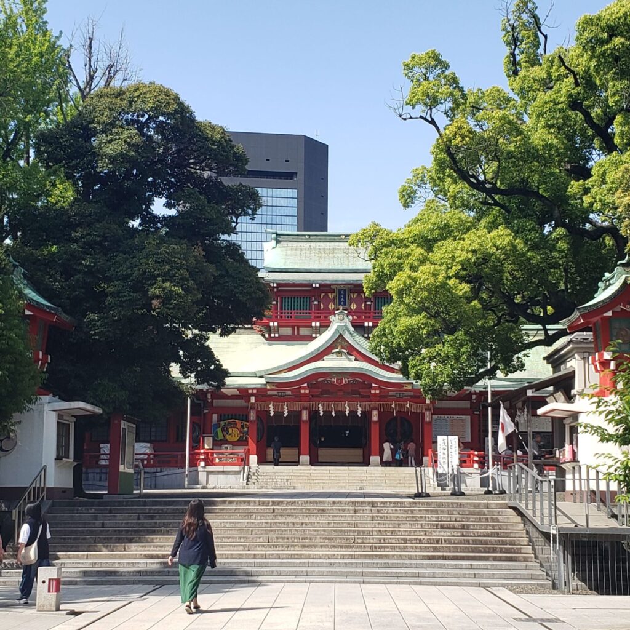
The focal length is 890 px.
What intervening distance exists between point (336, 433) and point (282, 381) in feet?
17.5

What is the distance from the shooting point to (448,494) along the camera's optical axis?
2623cm

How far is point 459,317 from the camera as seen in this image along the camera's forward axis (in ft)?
71.9

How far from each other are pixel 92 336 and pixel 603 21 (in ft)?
48.0

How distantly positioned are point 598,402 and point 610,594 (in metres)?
7.55

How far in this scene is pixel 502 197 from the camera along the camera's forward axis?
77.0 ft

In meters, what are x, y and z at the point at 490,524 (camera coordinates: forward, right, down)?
(18.88, 3.73, 4.47)

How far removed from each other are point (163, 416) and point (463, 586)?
12.9 meters

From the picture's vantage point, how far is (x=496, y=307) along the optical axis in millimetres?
23188

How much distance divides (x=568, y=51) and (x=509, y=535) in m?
11.8

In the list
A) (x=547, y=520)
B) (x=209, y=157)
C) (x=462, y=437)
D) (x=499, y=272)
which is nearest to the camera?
(x=547, y=520)

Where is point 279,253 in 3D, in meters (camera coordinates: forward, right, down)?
(43.06, -1.72, -3.01)

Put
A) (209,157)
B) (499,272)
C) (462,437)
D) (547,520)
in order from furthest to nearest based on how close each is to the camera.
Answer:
1. (462,437)
2. (209,157)
3. (499,272)
4. (547,520)

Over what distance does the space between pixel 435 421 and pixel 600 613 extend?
2414cm

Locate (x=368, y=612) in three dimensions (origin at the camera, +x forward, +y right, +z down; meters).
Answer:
(12.26, 0.75, 4.12)

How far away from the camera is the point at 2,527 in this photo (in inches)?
722

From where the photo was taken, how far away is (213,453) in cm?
3462

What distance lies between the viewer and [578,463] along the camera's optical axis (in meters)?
20.6

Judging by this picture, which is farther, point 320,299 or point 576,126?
point 320,299

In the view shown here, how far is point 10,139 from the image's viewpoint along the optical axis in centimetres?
2794

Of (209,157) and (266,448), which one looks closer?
(209,157)

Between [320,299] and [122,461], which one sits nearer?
[122,461]

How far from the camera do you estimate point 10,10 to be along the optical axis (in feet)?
94.9
